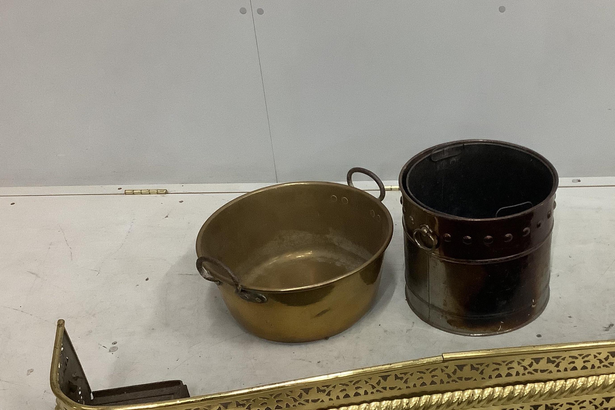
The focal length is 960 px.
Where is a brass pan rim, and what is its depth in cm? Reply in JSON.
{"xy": [317, 285], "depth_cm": 166.9}
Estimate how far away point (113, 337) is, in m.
1.836
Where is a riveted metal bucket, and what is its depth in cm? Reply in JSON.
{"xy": [478, 235], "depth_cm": 165.2}
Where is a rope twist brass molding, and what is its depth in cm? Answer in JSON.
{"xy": [403, 406], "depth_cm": 154.4}
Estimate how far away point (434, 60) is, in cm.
212.8
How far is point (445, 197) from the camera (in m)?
1.918
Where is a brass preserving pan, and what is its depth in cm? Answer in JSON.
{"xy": [296, 256], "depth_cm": 201.0}
